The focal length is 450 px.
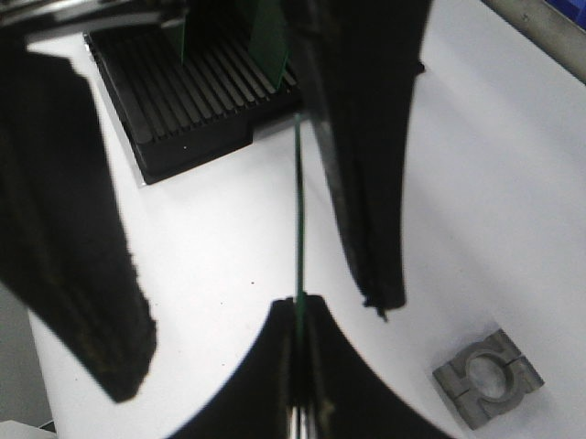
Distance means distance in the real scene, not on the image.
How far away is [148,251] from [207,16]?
0.232 meters

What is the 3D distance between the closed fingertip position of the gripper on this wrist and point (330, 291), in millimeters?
201

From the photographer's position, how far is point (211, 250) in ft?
1.092

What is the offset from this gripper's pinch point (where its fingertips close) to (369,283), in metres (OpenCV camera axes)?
(0.013, -0.017, -0.025)

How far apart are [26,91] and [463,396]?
0.903 feet

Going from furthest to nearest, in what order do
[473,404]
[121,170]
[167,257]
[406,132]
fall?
[121,170] > [167,257] > [473,404] > [406,132]

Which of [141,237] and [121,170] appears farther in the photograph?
[121,170]

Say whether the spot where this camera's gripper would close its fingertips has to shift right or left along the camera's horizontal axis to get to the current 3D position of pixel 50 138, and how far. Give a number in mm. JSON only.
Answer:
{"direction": "left", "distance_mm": 43}

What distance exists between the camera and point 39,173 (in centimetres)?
7.6

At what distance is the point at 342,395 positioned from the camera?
72 mm

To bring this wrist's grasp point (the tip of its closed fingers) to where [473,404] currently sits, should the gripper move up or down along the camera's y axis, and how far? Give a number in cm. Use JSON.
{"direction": "down", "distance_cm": 8.2}

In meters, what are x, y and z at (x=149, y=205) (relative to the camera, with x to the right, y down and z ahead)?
(-0.110, -0.003, 0.354)

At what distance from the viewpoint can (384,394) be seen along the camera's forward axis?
7.2cm

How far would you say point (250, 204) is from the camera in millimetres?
353

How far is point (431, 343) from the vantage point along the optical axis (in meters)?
0.295

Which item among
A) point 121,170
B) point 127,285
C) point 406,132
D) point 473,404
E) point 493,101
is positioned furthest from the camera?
point 493,101

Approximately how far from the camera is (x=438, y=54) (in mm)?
436

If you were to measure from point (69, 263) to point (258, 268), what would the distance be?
0.804 feet

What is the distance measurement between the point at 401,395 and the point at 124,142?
0.293 metres

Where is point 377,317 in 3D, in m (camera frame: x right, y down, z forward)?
(0.059, 0.073, 0.304)

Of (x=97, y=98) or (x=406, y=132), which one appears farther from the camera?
(x=97, y=98)

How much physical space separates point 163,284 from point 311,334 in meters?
0.246

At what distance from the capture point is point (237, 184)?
0.363 meters

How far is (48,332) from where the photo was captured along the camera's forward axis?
0.996 feet

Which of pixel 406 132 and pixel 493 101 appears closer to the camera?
pixel 406 132

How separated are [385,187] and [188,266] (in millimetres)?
266

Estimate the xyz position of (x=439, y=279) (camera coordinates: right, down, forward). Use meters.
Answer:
(0.105, 0.049, 0.318)
